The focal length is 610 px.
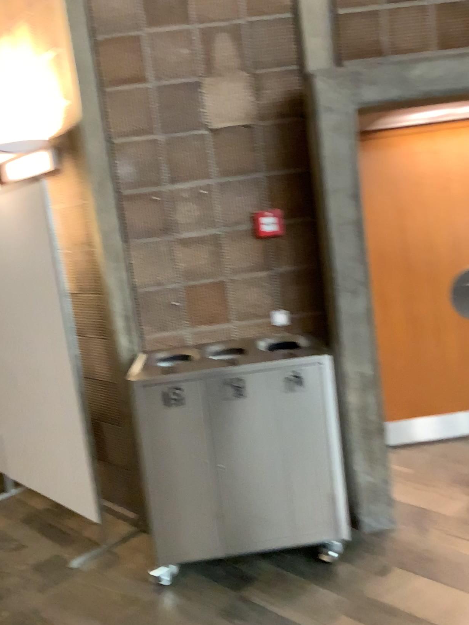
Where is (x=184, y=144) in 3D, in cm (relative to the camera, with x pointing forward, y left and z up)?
(310, 26, 86)

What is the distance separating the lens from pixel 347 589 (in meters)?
2.59

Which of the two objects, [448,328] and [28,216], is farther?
[448,328]

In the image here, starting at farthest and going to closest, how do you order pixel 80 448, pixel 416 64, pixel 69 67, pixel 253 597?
pixel 80 448 > pixel 69 67 > pixel 416 64 > pixel 253 597

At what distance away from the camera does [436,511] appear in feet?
10.1

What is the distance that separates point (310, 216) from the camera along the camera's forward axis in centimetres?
318

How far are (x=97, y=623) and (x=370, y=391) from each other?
1.61m

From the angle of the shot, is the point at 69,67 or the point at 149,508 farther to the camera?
the point at 69,67

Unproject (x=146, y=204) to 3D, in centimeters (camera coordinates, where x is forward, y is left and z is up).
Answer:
(314, 45, 56)

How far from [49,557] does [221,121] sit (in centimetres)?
241

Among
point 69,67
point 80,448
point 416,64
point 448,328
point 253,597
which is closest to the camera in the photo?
point 253,597

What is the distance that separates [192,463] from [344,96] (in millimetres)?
1825

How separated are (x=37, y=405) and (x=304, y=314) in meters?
1.58

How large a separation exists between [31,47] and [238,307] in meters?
1.74

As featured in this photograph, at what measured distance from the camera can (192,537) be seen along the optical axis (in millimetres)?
2805

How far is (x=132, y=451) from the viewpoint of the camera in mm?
3189

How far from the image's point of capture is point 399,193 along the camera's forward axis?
389 centimetres

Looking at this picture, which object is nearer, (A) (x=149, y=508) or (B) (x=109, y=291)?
(A) (x=149, y=508)

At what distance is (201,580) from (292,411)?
34.6 inches

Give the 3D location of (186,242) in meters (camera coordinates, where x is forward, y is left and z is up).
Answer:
(3.18, 0.25, 0.37)

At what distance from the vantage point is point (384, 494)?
3.10m

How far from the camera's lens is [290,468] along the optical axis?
2.77 m

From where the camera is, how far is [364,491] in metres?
3.05
